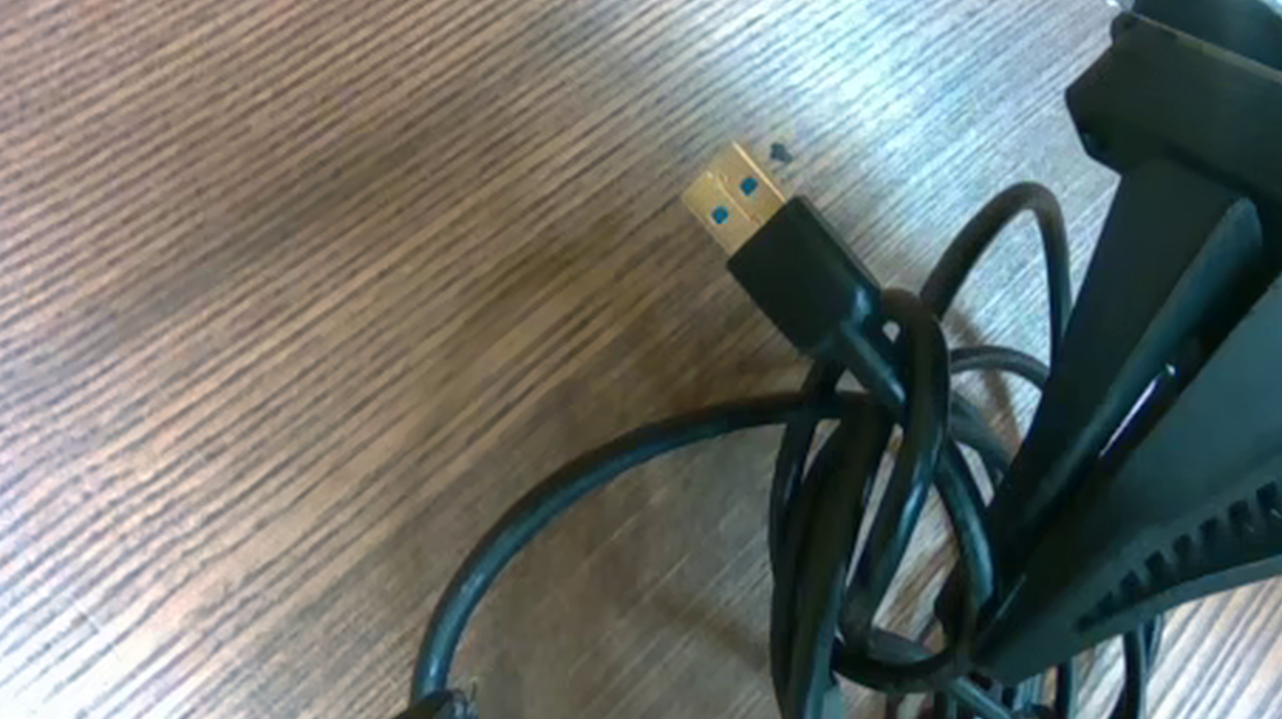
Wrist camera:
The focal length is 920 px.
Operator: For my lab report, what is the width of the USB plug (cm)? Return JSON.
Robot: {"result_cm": 1.5}
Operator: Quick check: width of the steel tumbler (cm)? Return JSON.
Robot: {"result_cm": null}
